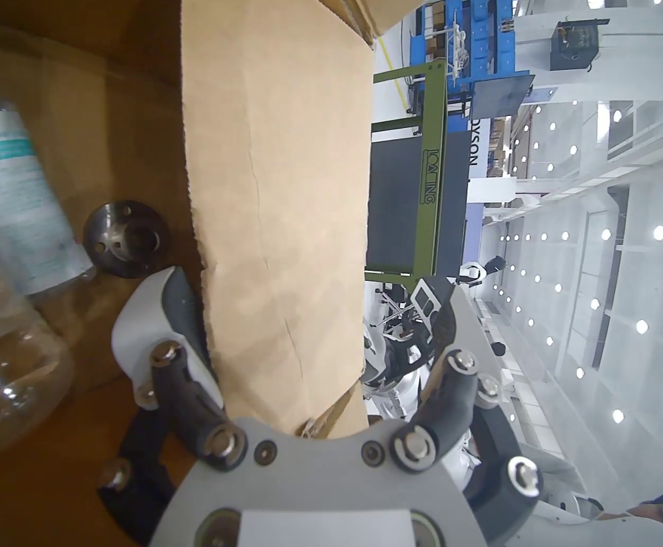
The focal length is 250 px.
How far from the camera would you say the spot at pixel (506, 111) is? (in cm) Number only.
398.2
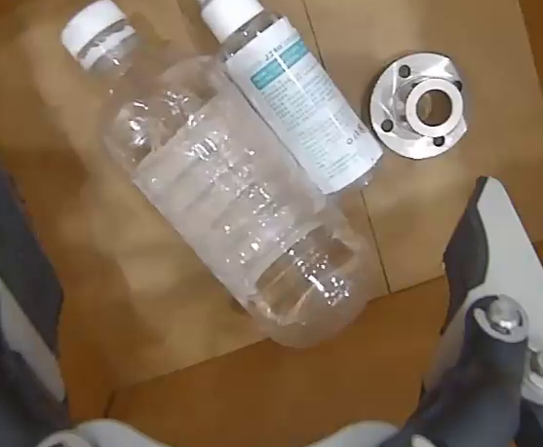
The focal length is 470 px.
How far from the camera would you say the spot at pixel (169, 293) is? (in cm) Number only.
26.8
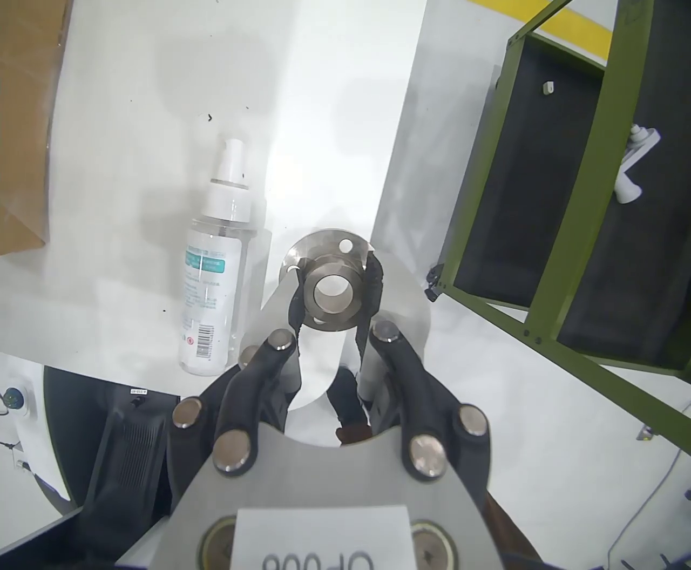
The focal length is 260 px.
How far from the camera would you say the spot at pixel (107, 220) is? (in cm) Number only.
17.1
